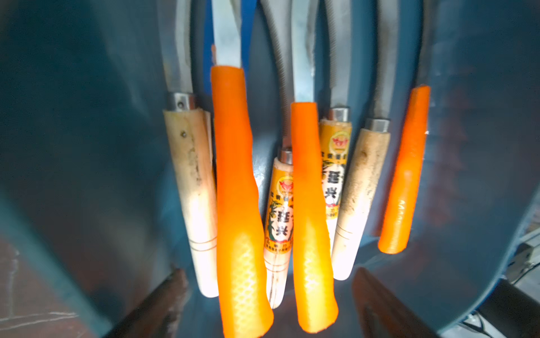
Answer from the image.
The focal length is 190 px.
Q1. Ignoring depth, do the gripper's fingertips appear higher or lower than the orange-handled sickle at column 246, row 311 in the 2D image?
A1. higher

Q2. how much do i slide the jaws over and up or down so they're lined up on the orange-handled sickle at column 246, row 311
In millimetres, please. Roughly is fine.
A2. 14 to the left and 32 down

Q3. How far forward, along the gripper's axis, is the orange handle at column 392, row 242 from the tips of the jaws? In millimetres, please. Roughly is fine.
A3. 73

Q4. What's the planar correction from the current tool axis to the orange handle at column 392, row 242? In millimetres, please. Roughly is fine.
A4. 121 to the right and 56 down

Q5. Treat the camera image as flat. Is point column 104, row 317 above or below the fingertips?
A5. below

